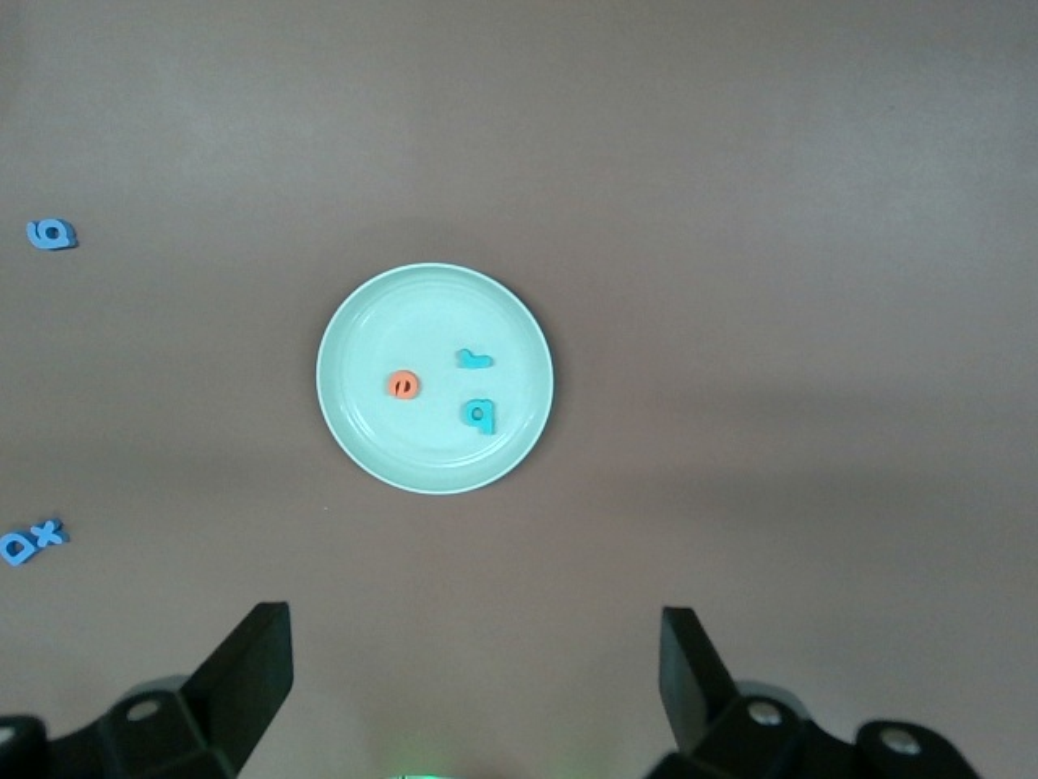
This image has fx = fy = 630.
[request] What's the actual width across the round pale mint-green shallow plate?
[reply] Best guess: 19.8 cm.
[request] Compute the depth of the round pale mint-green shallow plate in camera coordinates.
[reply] Depth: 53.4 cm.
